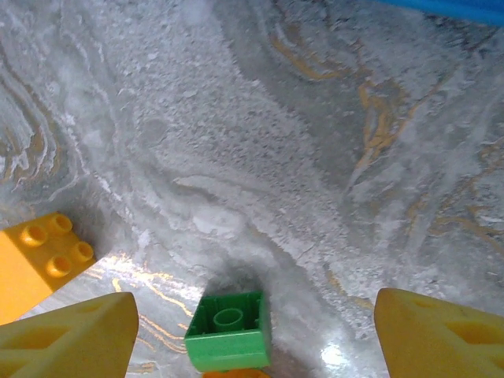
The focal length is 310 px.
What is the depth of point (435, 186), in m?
0.14
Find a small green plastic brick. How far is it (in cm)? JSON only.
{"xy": [228, 336], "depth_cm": 12.2}
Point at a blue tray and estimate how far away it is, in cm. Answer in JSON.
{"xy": [475, 13], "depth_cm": 12.5}
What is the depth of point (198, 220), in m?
0.14
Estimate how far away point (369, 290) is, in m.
0.15
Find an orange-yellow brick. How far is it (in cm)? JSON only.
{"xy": [42, 255], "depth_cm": 12.5}
